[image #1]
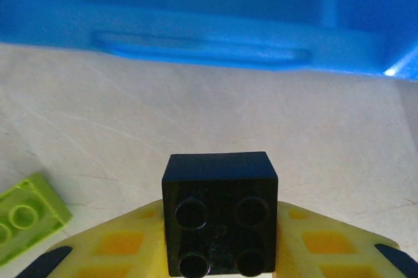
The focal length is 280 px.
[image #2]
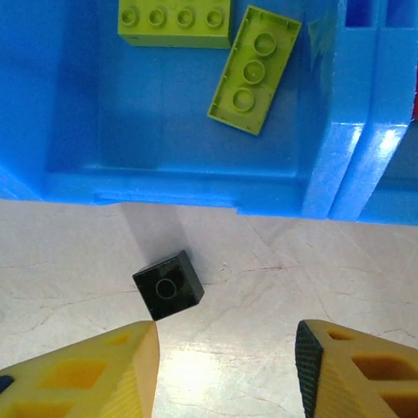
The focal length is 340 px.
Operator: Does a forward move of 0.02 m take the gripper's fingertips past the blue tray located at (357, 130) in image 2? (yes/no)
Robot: no
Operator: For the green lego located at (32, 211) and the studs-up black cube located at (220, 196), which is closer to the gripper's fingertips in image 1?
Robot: studs-up black cube
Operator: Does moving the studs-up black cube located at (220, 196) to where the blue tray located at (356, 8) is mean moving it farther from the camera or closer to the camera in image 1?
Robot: farther
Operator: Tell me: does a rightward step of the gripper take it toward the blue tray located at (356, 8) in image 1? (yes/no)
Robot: yes
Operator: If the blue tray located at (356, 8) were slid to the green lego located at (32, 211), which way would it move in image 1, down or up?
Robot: down
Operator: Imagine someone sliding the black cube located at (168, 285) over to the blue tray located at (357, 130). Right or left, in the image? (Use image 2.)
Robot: right
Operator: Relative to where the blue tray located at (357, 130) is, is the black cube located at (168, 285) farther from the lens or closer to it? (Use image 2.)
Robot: farther
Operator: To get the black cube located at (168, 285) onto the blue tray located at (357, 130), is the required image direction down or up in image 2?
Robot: up
